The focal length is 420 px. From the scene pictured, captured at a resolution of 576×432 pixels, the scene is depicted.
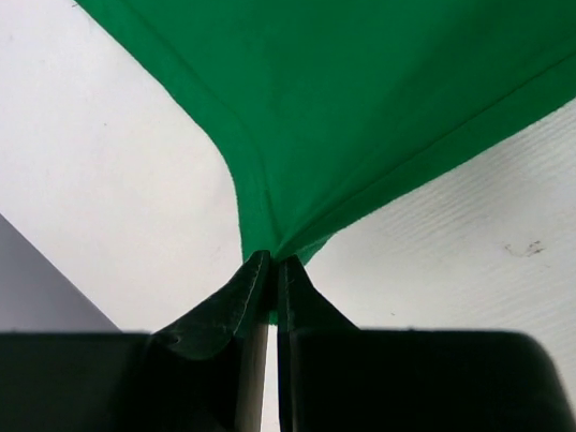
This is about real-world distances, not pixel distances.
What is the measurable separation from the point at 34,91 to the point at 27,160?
0.055 meters

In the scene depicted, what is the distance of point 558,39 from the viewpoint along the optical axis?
0.157m

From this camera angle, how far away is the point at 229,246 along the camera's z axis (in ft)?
0.869

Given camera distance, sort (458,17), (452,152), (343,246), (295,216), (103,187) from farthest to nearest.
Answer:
(103,187), (343,246), (295,216), (452,152), (458,17)

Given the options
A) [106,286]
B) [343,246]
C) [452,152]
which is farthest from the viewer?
[106,286]

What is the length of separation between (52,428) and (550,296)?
234 mm

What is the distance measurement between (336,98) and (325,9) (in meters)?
0.038

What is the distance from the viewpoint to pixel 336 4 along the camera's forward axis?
177mm

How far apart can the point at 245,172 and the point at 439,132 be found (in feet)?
0.337

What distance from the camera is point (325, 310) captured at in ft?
0.302

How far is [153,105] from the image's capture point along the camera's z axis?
23.9cm

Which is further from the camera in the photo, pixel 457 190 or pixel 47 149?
pixel 47 149

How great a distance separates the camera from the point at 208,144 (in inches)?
9.35

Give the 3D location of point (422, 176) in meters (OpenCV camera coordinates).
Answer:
(0.062, -0.018, 0.194)

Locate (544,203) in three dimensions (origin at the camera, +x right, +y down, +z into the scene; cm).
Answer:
(11.8, -0.6, 19.0)

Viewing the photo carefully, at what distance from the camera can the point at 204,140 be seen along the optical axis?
0.238 meters

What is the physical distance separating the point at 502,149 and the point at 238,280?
0.140 metres

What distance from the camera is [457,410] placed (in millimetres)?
31

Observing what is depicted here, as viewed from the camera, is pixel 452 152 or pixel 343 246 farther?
pixel 343 246

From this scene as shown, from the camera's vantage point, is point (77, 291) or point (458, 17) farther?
point (77, 291)

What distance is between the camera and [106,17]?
22.3 centimetres

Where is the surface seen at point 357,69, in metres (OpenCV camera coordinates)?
(0.031, -0.065, 0.186)

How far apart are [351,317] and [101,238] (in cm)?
18.5
